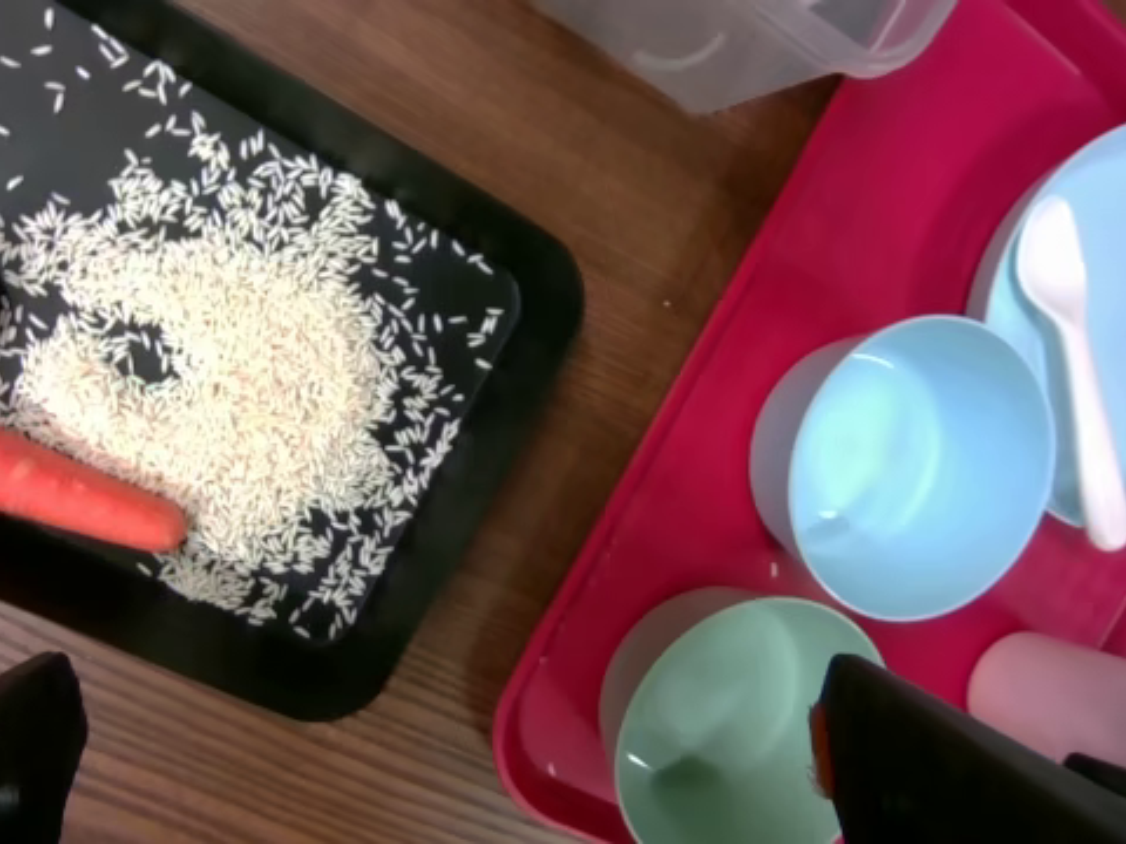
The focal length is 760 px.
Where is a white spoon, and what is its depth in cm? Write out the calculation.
Position in the image: (1052, 261)
Edge pixels: (1039, 204), (1103, 550)
Span in the image = √((1103 - 1039)² + (550 - 204)²) = 352 px
Physical span ≈ 15.5 cm
Depth = focal length · physical span / span in the image = 760 · 15.5 / 352 = 33.5 cm
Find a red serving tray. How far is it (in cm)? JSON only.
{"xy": [941, 137], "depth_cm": 32.3}
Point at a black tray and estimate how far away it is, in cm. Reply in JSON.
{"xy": [310, 678], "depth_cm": 29.0}
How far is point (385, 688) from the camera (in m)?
0.308
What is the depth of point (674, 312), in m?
0.311
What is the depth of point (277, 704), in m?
0.273
